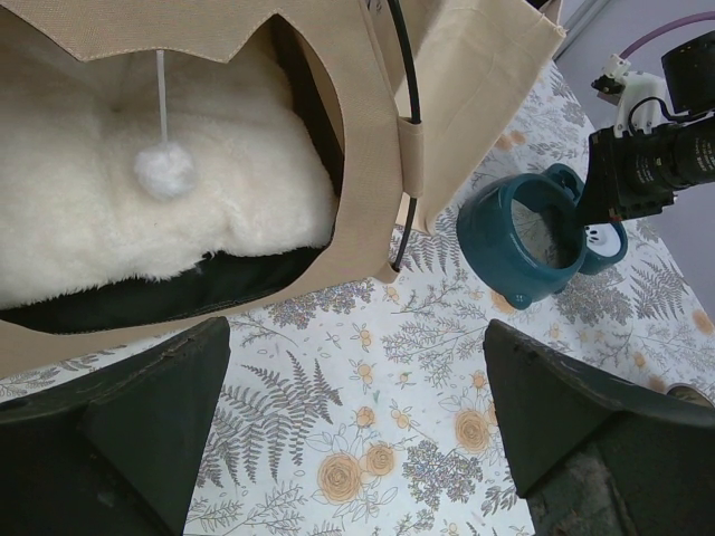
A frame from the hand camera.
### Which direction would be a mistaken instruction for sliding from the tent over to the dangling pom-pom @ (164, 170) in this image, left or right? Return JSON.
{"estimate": "right"}

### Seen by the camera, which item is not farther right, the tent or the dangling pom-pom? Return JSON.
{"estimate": "the dangling pom-pom"}

